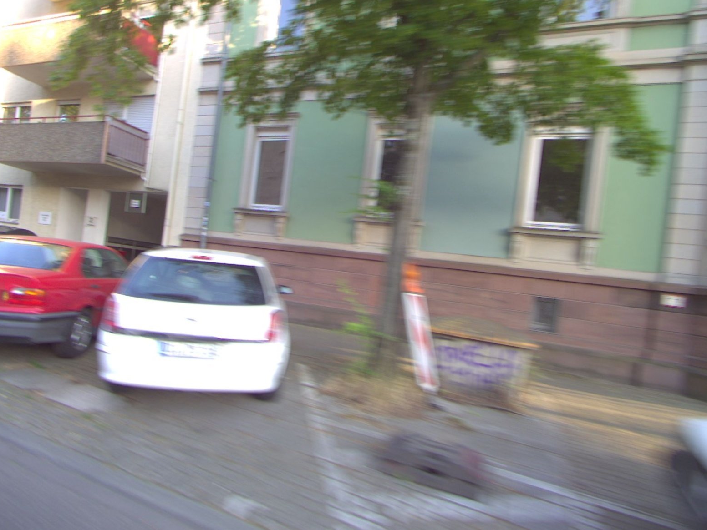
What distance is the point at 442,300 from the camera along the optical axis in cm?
952

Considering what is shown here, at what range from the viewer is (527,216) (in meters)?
9.32

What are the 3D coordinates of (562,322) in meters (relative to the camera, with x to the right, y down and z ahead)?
(3.94, 1.06, 8.73)

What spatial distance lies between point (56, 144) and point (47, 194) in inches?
118

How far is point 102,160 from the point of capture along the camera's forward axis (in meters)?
11.3

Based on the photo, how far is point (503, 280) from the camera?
9.14 metres

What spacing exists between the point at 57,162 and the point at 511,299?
39.5 feet

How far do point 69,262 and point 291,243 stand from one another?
599 cm

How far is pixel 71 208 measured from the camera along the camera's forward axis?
14.3 meters

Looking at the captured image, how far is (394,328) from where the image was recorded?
5.34m

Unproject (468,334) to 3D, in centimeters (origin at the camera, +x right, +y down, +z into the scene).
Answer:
(141, 82, 558)

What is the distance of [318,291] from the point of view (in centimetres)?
1051

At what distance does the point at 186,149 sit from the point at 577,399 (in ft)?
35.4

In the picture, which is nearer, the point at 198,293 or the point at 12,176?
the point at 198,293

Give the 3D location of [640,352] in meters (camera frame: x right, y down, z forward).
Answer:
(5.05, 1.50, 8.23)

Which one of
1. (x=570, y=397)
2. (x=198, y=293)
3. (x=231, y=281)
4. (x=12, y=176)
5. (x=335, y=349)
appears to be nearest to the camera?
(x=231, y=281)

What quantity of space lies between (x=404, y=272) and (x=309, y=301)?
18.1ft

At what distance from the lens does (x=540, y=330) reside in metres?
9.06

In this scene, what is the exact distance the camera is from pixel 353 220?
10402 millimetres

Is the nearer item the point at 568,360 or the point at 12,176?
the point at 568,360

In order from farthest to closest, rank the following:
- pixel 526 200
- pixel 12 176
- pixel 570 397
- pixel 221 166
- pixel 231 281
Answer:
pixel 12 176 → pixel 221 166 → pixel 526 200 → pixel 570 397 → pixel 231 281

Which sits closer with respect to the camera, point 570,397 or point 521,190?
point 570,397

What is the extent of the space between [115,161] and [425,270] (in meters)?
8.59
